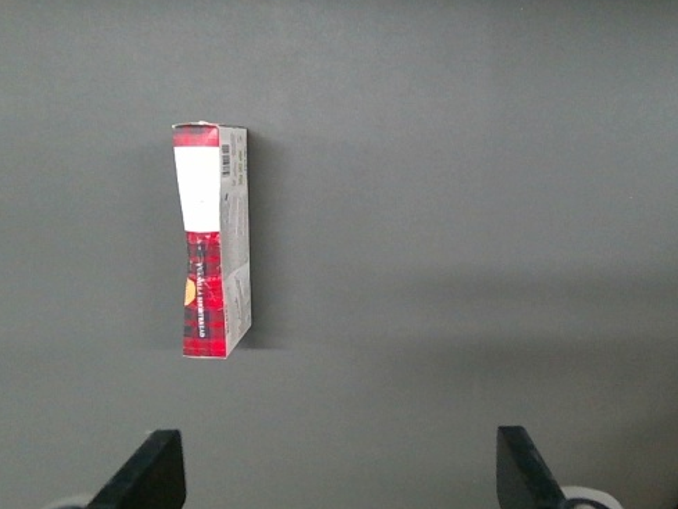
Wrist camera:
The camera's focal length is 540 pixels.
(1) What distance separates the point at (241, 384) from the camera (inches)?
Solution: around 23.1 inches
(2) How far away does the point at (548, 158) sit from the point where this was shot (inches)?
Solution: around 20.4 inches
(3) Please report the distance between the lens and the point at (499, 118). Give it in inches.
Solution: around 20.2 inches
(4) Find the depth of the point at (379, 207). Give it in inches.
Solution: around 21.2 inches
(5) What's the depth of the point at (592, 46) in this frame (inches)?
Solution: around 19.4 inches
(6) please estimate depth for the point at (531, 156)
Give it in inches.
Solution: around 20.4 inches
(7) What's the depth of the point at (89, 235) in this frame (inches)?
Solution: around 22.1 inches
